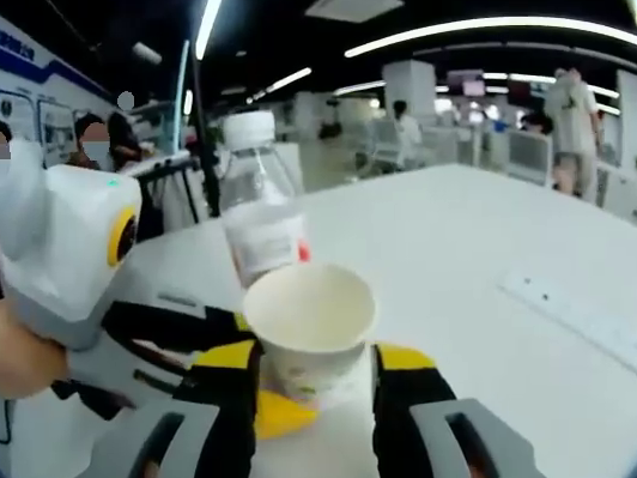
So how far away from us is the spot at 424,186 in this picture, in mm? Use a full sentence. Along the camera's viewing axis, the spot at 424,186 is 586 millimetres out.
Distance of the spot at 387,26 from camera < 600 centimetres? Yep
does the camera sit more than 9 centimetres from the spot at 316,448 Yep
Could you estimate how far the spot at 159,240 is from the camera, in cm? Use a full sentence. The spot at 159,240 sits 42.9 centimetres from the camera.
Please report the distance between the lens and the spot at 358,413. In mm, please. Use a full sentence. The spot at 358,413 has a depth from the camera of 137 millimetres.
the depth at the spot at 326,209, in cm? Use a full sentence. From where the picture was taken, the spot at 326,209 is about 49.0 centimetres away.
